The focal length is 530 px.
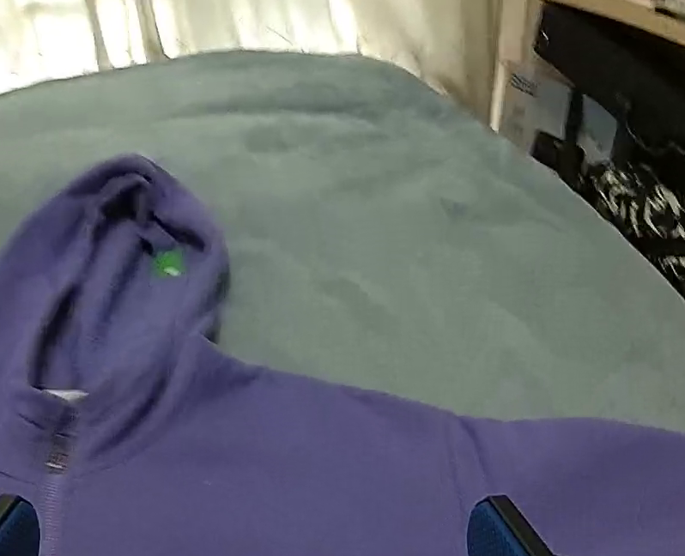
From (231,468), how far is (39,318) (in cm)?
18.2

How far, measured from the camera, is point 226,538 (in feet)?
0.779

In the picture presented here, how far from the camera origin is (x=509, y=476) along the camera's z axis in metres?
0.283

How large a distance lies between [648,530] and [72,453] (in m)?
0.356

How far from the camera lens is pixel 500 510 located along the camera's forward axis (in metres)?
0.100

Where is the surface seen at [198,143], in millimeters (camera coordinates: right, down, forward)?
(-179, -177, 651)

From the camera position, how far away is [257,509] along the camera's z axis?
254mm

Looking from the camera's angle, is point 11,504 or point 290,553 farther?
point 290,553

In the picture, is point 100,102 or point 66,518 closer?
point 66,518

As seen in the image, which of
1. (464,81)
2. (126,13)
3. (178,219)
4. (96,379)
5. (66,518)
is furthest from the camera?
(464,81)

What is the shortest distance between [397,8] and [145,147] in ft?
2.423

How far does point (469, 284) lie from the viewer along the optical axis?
1.471 feet

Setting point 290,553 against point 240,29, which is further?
point 240,29

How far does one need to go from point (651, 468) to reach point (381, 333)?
0.724 feet

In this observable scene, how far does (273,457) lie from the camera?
283 mm

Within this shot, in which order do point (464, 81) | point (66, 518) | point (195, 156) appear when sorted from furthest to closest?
point (464, 81), point (195, 156), point (66, 518)

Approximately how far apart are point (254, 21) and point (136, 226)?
0.838 meters

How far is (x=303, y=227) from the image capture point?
19.64 inches

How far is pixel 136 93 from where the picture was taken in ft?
2.782

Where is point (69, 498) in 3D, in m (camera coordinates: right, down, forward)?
(-0.148, 0.120, 0.243)

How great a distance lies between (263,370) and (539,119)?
1.021 metres

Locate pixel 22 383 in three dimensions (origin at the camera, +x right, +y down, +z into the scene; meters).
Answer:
(-0.201, 0.063, 0.285)

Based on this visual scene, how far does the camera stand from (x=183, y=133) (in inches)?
26.86
